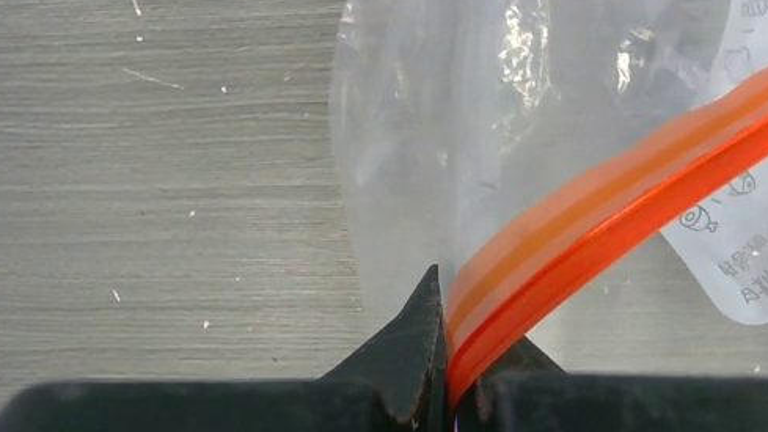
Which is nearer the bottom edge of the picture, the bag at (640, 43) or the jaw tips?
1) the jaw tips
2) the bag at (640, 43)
1
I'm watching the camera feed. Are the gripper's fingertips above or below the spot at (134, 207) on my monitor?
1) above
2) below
2
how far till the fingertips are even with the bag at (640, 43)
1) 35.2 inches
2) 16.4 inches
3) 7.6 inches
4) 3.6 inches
3
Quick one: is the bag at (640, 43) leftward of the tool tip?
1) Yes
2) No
2
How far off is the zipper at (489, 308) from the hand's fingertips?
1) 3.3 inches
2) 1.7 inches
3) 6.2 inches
2
